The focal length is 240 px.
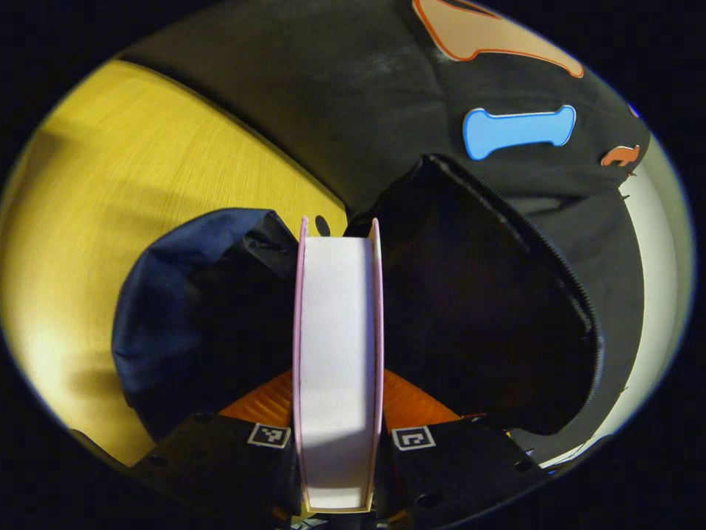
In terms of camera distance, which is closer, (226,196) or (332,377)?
(332,377)

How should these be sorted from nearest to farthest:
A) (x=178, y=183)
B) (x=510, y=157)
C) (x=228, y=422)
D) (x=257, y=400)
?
(x=228, y=422), (x=257, y=400), (x=178, y=183), (x=510, y=157)

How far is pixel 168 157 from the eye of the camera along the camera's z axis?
0.596 feet

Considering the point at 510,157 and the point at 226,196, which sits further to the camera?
the point at 510,157

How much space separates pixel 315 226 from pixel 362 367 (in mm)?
383

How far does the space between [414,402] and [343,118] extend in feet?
1.218

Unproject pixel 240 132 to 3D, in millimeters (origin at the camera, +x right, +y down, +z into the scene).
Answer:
(-179, -245, 292)

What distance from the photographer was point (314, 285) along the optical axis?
8.7 cm

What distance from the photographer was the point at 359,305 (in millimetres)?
88

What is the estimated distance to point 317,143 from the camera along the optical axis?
33.8 centimetres

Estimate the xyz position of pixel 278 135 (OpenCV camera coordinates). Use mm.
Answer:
(-116, -237, 310)

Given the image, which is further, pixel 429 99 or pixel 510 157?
pixel 510 157

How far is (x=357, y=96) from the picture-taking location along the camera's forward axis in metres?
0.238

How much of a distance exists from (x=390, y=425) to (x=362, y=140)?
399mm

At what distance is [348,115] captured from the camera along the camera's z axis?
27.7cm

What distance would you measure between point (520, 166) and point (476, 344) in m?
0.503

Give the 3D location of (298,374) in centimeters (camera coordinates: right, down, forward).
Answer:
(-2.0, 4.6, 7.7)

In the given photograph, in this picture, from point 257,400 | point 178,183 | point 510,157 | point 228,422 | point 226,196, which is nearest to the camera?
point 228,422

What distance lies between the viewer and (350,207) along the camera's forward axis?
1.910 ft

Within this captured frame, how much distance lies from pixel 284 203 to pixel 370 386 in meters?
0.361

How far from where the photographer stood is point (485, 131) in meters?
0.292

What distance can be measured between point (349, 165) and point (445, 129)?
7.53 inches

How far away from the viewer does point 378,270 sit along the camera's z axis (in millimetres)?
91
